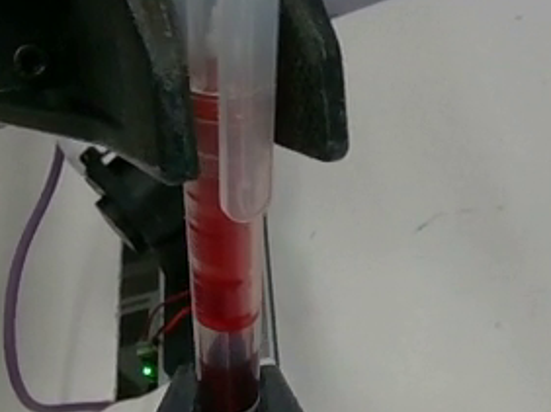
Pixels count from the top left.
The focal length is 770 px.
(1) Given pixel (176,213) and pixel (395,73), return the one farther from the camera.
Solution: Pixel (395,73), by depth.
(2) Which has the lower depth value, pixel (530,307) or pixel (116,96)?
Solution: Pixel (116,96).
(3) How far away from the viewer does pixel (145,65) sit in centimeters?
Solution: Estimated at 8.9 centimetres.
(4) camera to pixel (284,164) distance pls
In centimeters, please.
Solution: About 64.3 centimetres.
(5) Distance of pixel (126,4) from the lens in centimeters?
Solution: Looks like 9.1 centimetres.
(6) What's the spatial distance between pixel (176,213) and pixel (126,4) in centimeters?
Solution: 41.1 centimetres
